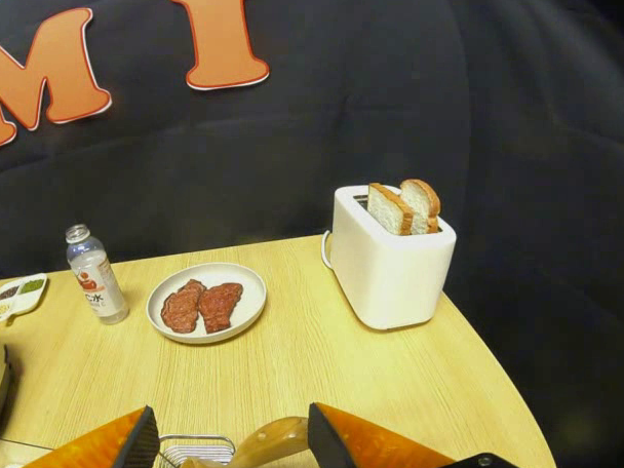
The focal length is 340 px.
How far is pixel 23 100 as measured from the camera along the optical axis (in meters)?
0.429

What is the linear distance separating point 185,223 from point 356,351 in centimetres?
47.3

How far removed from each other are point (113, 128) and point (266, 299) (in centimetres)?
47.8

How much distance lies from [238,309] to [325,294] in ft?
0.482

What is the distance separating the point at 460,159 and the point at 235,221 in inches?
22.23

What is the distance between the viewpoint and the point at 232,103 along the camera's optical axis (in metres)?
0.577

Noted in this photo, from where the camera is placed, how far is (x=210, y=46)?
0.509 metres

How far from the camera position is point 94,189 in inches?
22.92

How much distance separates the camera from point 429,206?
0.399 m

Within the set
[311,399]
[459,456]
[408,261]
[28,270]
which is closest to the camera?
[459,456]

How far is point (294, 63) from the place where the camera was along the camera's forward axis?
0.563m

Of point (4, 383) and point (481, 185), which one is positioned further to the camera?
point (481, 185)

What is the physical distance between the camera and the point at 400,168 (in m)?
0.723

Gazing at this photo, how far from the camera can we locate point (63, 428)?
9.86 inches

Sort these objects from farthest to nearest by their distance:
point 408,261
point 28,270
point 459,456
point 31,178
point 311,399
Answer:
point 28,270
point 31,178
point 408,261
point 311,399
point 459,456

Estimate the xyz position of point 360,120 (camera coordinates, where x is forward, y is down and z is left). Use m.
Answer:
(0.650, -0.266, -0.113)

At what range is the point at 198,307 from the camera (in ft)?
1.601

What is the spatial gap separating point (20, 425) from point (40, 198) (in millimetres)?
557

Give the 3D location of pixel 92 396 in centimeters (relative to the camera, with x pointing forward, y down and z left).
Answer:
(31.1, 24.4, 27.7)

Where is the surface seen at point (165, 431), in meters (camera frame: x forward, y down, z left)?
(0.281, 0.254, 0.152)

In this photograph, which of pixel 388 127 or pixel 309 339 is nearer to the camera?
pixel 309 339

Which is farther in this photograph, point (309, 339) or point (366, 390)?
point (309, 339)

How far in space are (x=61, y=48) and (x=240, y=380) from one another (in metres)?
0.747
